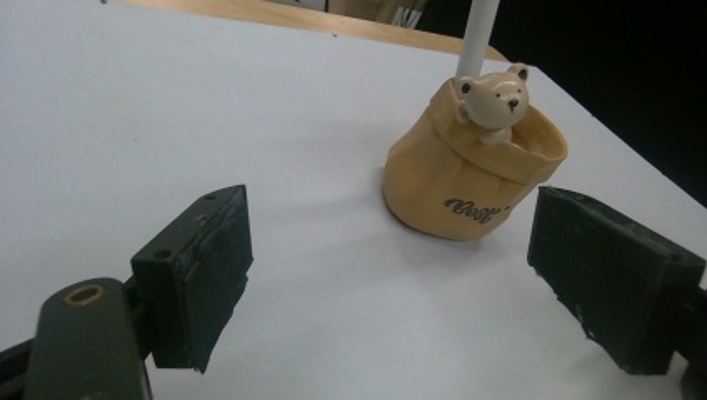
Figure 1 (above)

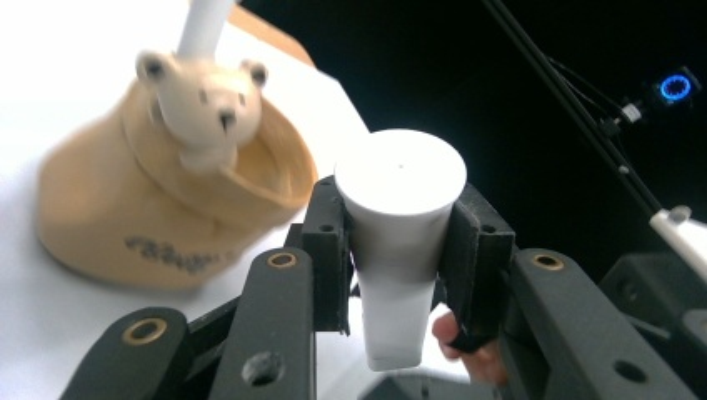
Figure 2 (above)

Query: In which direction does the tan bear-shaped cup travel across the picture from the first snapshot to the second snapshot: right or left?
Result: left
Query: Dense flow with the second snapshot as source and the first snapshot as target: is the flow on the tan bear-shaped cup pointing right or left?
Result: right
